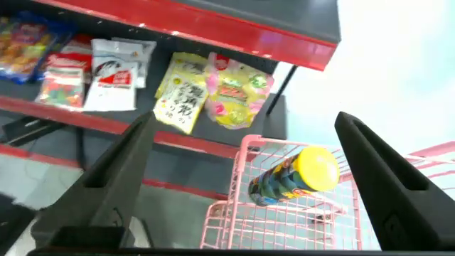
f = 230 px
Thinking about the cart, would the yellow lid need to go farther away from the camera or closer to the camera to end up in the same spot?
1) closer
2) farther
2
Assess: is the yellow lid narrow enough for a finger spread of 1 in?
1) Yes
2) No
2
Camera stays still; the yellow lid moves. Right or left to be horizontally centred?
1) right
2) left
2
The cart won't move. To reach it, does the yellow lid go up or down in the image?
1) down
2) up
1
